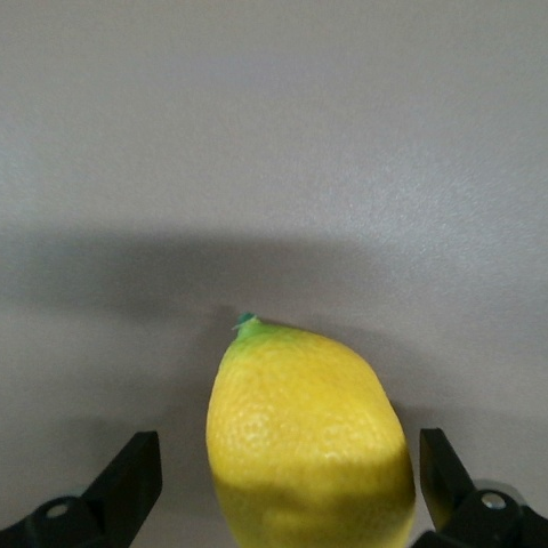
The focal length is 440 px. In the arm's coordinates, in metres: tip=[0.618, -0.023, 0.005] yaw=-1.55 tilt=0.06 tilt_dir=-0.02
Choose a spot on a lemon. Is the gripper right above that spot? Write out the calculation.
Lemon: pixel (311, 462)
Going straight down, the gripper lands at: (291, 436)
Error right in the picture ≈ 0.008 m
Error up in the picture ≈ 0.011 m (as if seen from straight overhead; perspective puts the point's pixel below the landing spot)
Picture right, in the arm's axes = (cos(yaw), sin(yaw)) = (cos(-1.55), sin(-1.55)) = (0.021, -1.000)
Picture up, in the arm's axes = (-sin(yaw), cos(yaw)) = (1.000, 0.021)
Move = error right × picture right + error up × picture up = 0.008 × (0.021, -1.000) + 0.011 × (1.000, 0.021) = (0.011, -0.008) m
Goal = tip + move = (0.618, -0.023) + (0.011, -0.008) = (0.629, -0.031) m
Distance to move = √(0.011² + (-0.008)²) = 0.014 m
Lined up (within 0.02 m)? 0.014 < 0.02, so yes
